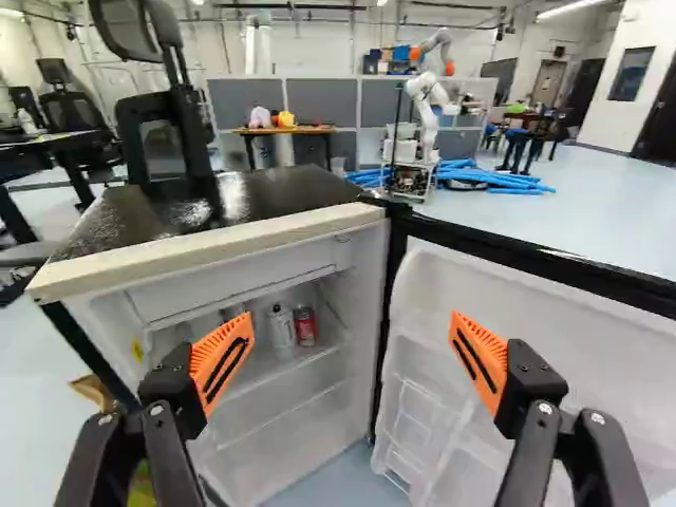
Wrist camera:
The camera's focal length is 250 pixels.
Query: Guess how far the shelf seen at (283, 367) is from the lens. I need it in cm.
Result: 57.7
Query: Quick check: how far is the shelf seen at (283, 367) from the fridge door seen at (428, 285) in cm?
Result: 38.5
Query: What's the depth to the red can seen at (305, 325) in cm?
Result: 62.4
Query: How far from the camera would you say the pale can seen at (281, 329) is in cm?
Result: 56.9
